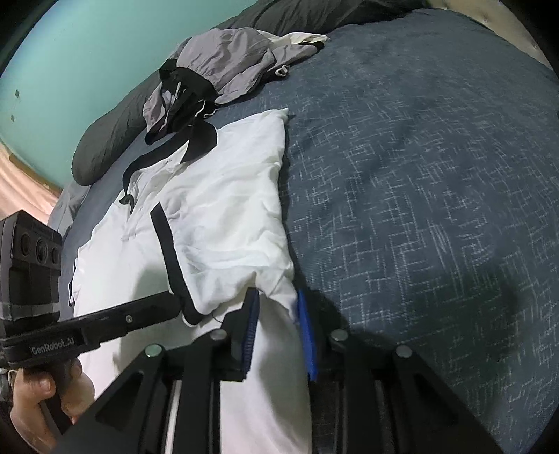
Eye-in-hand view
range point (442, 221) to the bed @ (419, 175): 0.04 m
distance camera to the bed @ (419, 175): 0.12 m
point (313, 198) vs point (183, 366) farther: point (313, 198)
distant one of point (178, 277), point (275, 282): point (178, 277)
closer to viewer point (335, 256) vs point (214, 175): point (335, 256)
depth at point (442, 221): 0.10 m
